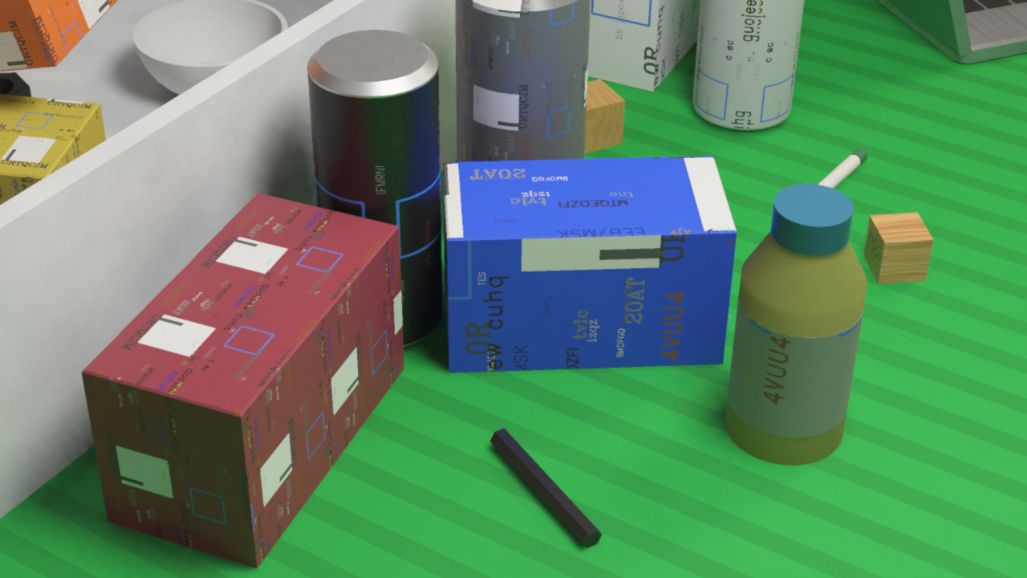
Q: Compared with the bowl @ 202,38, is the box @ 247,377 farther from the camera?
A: No.
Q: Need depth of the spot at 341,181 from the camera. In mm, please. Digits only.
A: 692
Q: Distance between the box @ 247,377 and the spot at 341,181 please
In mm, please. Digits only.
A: 116
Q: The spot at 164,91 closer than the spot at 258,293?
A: No.
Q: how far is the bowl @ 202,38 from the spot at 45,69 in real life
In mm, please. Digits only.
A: 89
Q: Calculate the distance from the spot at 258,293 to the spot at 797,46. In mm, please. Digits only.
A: 364
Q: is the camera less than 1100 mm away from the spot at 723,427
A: Yes.
